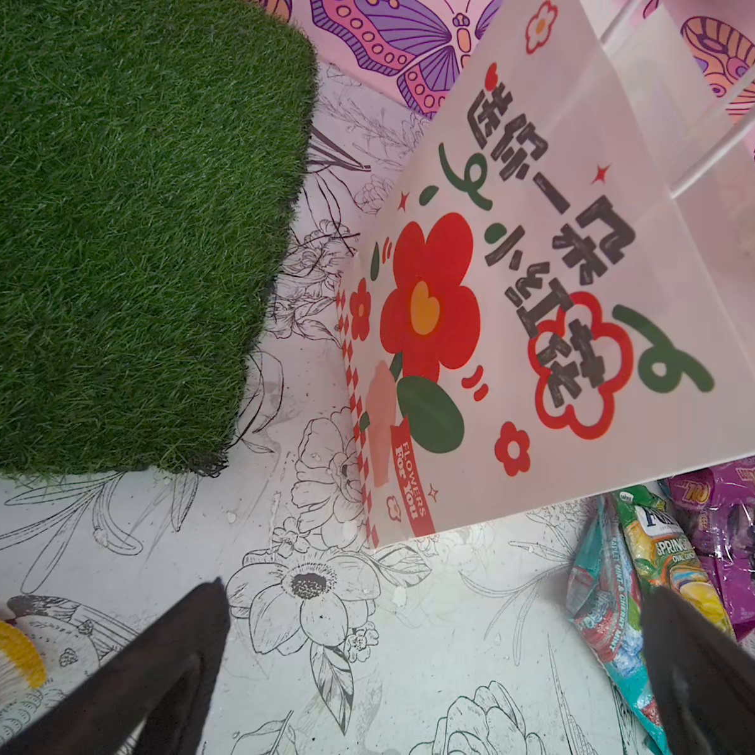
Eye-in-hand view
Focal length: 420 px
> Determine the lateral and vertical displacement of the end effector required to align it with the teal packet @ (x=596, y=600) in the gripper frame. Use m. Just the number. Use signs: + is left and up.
(-0.133, -0.229)
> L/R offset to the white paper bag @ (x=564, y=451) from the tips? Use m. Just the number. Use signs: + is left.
-0.050
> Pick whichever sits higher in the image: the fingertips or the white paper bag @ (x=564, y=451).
the white paper bag @ (x=564, y=451)
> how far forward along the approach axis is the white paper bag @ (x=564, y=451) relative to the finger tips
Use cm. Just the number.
7.0
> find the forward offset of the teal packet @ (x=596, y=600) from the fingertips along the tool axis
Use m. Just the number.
0.168
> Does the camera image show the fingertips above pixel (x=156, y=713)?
yes
